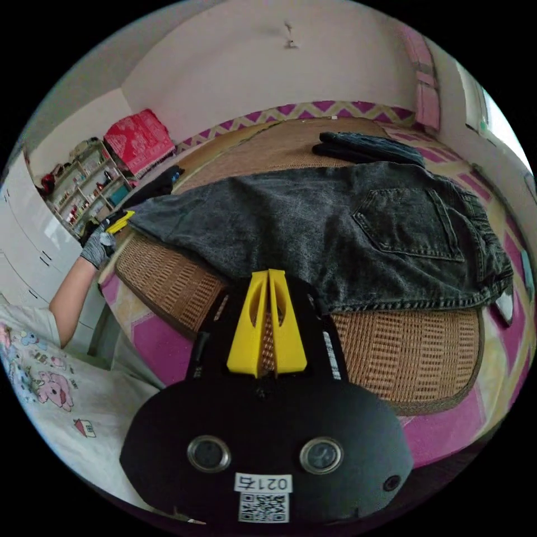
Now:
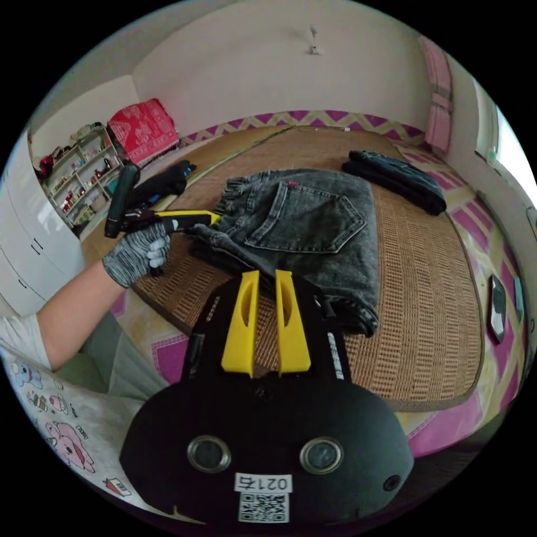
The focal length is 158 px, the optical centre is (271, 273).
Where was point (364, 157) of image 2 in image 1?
[334, 136]
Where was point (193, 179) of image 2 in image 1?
[180, 182]
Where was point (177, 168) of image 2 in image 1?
[167, 173]
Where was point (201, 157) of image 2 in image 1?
[191, 161]
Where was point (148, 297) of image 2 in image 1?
[132, 286]
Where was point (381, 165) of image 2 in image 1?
[350, 141]
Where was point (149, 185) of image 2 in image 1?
[143, 191]
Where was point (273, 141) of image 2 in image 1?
[258, 138]
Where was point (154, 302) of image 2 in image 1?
[136, 289]
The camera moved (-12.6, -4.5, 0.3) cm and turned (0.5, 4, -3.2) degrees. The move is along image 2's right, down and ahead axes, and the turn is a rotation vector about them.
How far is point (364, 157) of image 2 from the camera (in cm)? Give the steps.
Same point in image 1: (334, 136)
Lens distortion: too large to triangulate
Estimated depth ≈ 43.8 cm
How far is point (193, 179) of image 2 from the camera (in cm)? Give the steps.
Same point in image 1: (180, 182)
Lens distortion: too large to triangulate
Estimated depth ≈ 69.9 cm
